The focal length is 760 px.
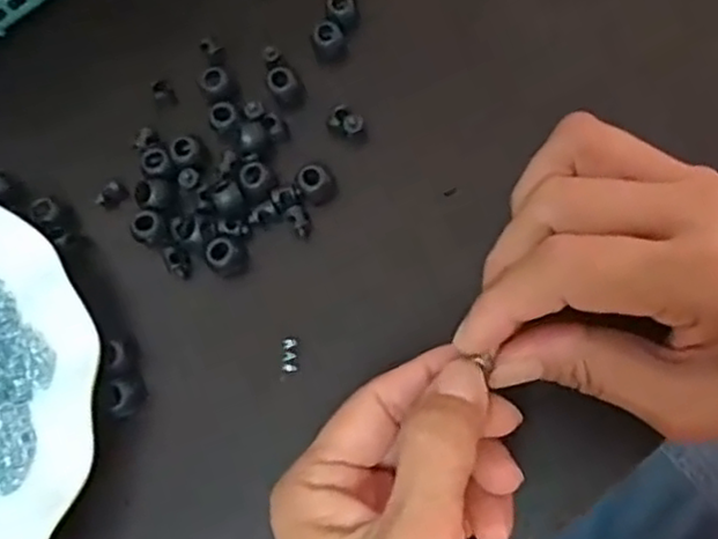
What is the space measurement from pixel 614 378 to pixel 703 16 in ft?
0.831

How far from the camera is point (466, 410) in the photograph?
8.70 inches

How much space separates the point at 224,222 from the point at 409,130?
3.59 inches

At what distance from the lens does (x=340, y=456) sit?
243mm

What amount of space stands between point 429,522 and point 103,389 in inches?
6.15

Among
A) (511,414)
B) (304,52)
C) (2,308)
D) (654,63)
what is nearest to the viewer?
(511,414)

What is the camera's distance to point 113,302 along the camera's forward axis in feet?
1.105

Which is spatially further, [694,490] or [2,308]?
[694,490]

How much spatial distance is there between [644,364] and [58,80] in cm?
29.9

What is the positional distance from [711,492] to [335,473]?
0.274 metres

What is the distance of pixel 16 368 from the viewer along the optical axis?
31.4 cm

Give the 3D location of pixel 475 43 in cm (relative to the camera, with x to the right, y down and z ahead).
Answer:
(5.4, -10.3, 33.8)

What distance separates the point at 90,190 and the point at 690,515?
1.170 ft

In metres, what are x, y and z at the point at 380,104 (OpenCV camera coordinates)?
(0.010, -0.076, 0.344)

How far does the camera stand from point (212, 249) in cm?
32.1

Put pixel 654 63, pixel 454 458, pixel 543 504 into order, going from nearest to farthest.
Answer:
pixel 454 458
pixel 543 504
pixel 654 63

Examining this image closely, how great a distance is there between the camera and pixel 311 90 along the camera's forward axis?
351 mm

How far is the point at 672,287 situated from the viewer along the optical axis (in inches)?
7.84

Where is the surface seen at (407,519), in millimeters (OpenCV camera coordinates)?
(13, 66, 206)

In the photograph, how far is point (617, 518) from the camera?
44.1cm

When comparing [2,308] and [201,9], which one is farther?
[201,9]

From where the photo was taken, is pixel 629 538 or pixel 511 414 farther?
pixel 629 538

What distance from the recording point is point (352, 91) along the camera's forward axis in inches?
13.70
